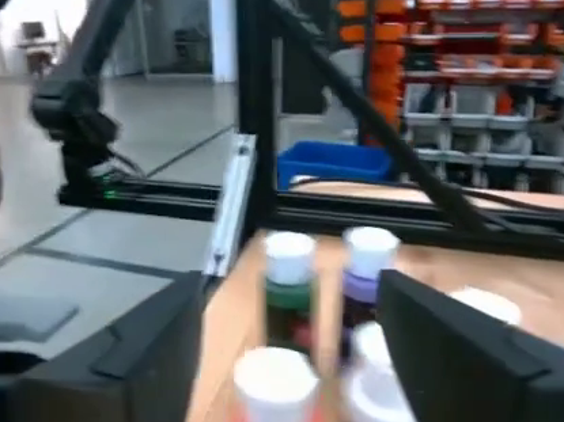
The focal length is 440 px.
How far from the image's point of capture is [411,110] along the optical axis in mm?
1972

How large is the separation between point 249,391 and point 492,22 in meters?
2.004

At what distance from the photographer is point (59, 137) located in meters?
0.530

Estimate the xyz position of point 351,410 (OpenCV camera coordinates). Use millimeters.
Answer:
(30, 86, 192)

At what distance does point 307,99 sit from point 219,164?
97.4cm

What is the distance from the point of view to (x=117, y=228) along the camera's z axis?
7.725 feet

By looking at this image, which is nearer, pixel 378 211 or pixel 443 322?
pixel 443 322

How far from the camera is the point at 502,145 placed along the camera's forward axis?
74.68 inches

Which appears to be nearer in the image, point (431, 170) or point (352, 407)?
point (352, 407)

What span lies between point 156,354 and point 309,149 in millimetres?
2273

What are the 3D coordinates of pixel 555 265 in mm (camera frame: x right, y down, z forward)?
(252, 50, 426)

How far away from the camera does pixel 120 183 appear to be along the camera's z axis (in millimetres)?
572

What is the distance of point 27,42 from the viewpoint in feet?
13.563

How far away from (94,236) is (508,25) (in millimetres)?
2117

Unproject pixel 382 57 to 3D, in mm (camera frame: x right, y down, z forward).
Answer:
(496, -765, 2240)

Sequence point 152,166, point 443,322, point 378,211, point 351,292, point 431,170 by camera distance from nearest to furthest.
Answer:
1. point 443,322
2. point 351,292
3. point 431,170
4. point 378,211
5. point 152,166

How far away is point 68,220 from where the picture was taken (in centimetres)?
244.9

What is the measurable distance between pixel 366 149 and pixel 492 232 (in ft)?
6.037

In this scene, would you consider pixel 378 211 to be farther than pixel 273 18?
Yes

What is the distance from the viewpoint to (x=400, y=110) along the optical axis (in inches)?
84.16

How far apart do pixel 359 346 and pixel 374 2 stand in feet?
7.550

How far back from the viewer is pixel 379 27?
2.197 metres

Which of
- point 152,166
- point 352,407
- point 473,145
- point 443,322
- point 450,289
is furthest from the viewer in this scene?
point 152,166
